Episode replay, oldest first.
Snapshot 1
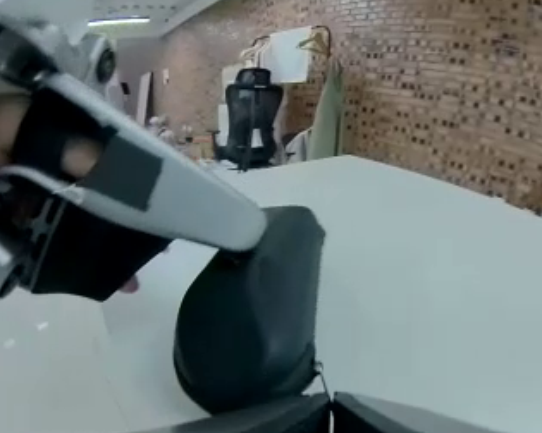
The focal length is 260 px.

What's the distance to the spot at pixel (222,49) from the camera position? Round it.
approximately 12 ft
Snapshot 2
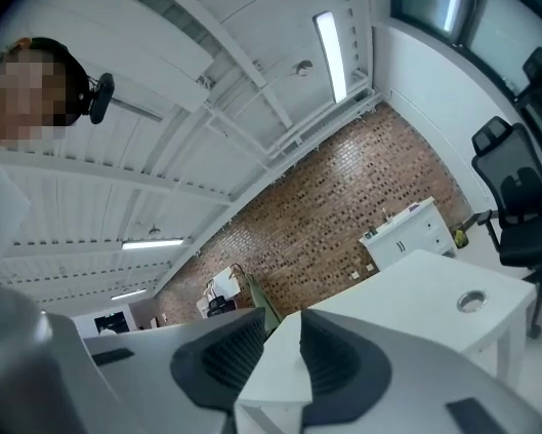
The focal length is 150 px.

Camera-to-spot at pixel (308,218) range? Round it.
approximately 8 ft
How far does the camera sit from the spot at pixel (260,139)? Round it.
approximately 8 ft
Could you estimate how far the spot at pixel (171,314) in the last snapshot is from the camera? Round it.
approximately 14 ft
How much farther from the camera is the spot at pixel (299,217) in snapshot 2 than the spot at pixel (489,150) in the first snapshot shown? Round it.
3 ft
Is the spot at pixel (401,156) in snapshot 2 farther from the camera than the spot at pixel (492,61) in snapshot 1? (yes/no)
yes
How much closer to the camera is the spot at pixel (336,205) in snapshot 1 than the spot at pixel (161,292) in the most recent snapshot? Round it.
13 ft
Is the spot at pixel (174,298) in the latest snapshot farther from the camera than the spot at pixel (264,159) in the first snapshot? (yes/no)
yes
